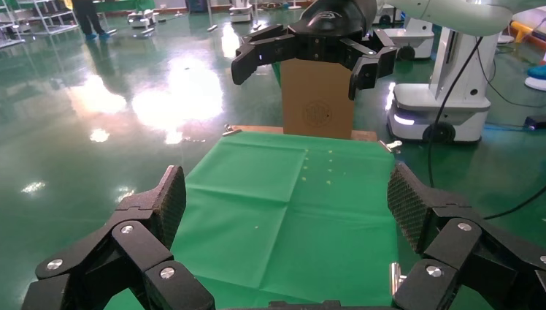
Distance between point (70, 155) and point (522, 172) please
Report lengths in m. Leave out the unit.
2.87
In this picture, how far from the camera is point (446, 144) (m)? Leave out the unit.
2.04
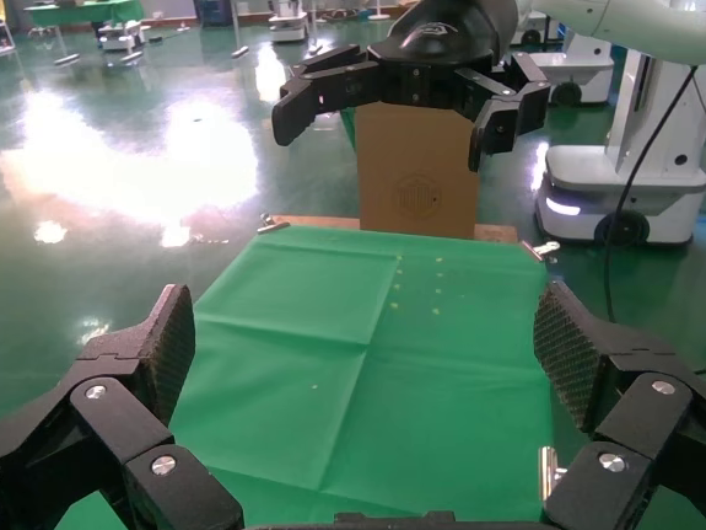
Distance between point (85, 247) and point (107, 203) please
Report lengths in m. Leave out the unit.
0.40
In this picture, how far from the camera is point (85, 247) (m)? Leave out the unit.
2.31
